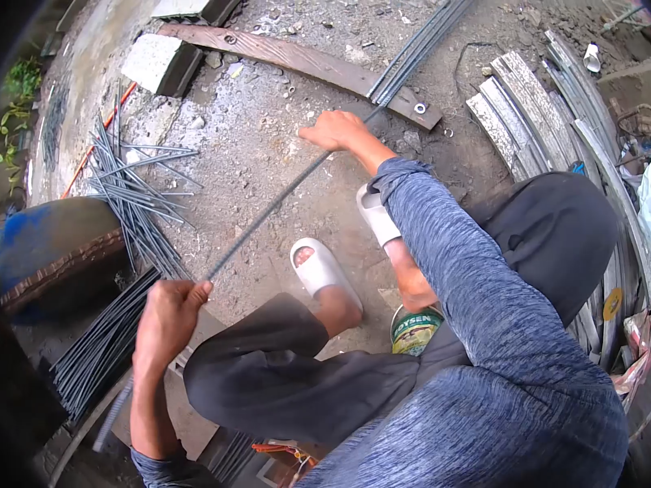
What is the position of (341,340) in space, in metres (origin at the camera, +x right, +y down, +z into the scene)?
(0.047, 0.314, 0.772)

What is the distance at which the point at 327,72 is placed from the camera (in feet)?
1.65

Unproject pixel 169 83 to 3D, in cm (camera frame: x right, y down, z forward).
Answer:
(-49.8, -49.6, 54.5)

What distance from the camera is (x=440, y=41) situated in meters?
0.45

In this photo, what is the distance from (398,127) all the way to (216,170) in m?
0.55

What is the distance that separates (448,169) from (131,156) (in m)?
1.14

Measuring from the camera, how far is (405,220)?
0.30 meters

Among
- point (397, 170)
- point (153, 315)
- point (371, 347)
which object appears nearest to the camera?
point (153, 315)

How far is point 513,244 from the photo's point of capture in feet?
0.69

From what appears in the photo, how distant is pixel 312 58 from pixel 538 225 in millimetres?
601

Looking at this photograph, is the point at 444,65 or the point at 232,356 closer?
the point at 232,356

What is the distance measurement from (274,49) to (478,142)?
22.93 inches

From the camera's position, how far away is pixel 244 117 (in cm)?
64.8

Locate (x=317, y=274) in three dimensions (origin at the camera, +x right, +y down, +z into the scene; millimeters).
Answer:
(-23, 83, 667)

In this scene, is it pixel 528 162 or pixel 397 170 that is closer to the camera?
pixel 397 170

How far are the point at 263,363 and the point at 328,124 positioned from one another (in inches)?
15.35

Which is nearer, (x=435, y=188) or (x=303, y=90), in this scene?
(x=435, y=188)

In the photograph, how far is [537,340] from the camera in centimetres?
13.0

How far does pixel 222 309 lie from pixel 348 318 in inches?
19.73

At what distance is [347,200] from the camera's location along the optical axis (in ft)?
2.10

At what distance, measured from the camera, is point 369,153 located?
1.141ft

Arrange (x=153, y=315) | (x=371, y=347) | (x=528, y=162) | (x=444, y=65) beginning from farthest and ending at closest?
(x=371, y=347) → (x=444, y=65) → (x=528, y=162) → (x=153, y=315)

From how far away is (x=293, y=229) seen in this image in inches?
27.81
